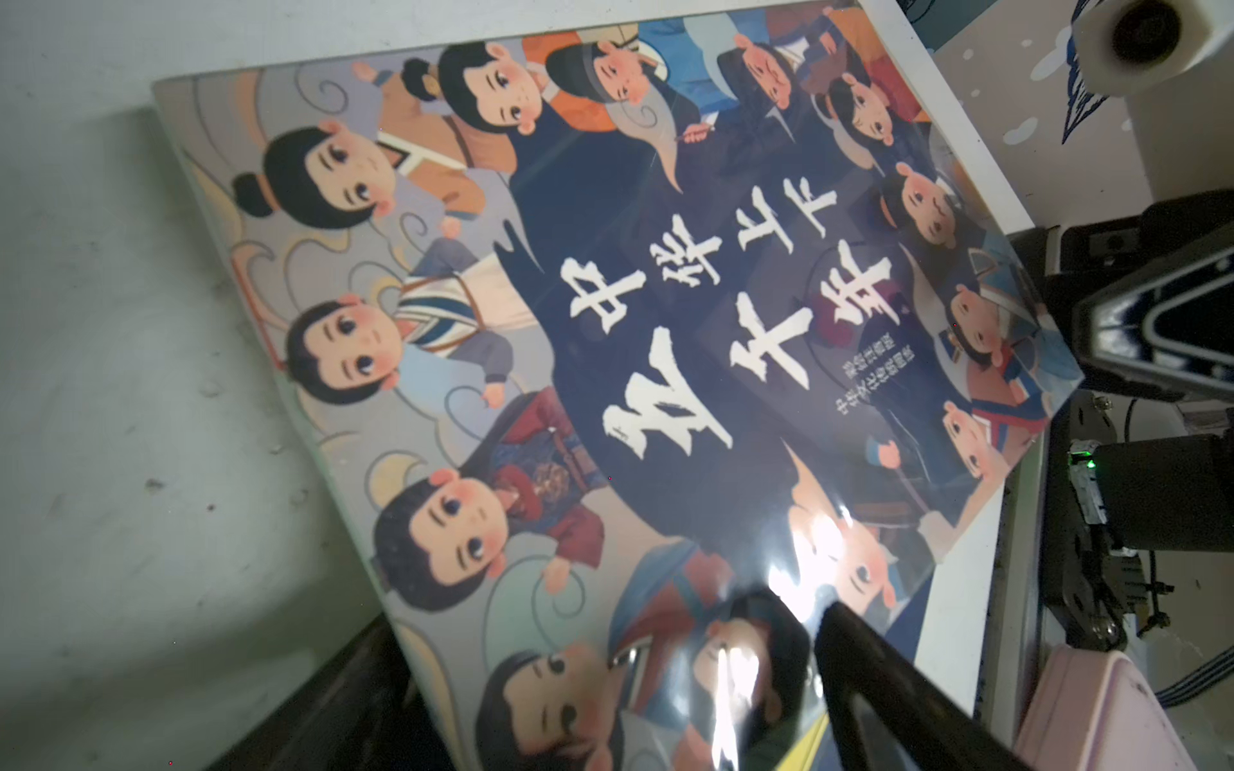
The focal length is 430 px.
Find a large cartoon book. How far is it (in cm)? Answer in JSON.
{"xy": [670, 360], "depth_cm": 11.1}
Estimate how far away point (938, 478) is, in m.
0.139
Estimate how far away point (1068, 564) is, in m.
0.249
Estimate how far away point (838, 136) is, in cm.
16.8
